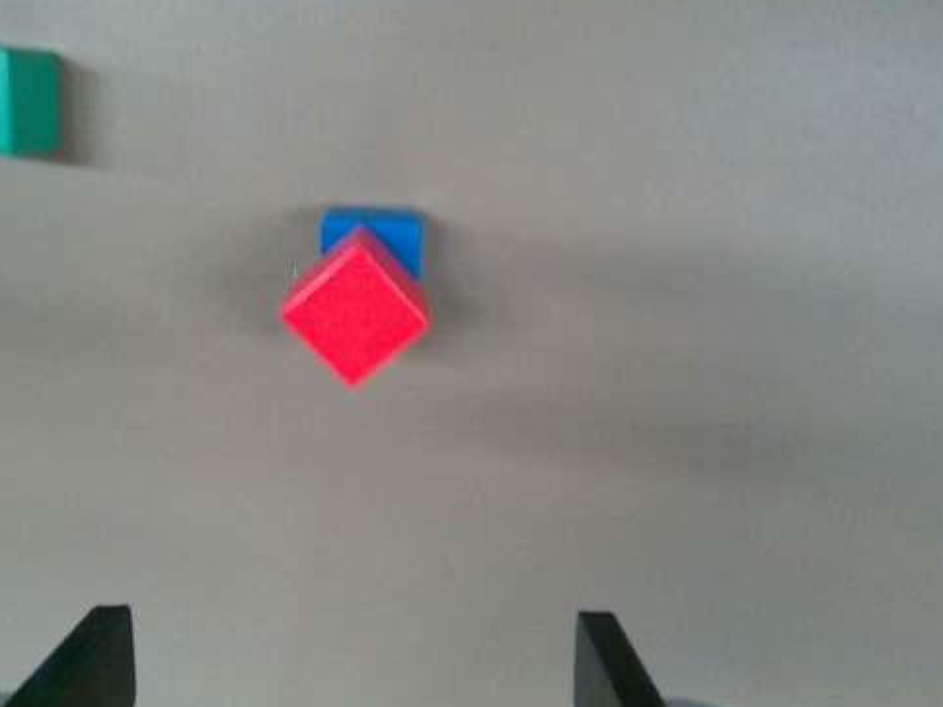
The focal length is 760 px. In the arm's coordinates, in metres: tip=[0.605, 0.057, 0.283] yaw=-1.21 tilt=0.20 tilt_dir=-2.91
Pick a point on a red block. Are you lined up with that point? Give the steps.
Red block: at (357, 304)
Where the gripper would land: (394, 355)
Error right in the picture: about -0.016 m
Error up in the picture: about 0.024 m
Picture right, in the arm's axes = (cos(yaw), sin(yaw)) = (cos(-1.21), sin(-1.21)) = (0.353, -0.936)
Picture up, in the arm's axes = (-sin(yaw), cos(yaw)) = (0.936, 0.353)
Move = error right * picture right + error up * picture up = -0.016 * (0.353, -0.936) + 0.024 * (0.936, 0.353) = (0.017, 0.023) m
Target = tip + move = (0.605, 0.057) + (0.017, 0.023) = (0.622, 0.080) m
Length of the move = sqrt(0.017^2 + 0.023^2) = 0.029 m
Lined up (within 0.02 m)? 0.029 >= 0.02, so no
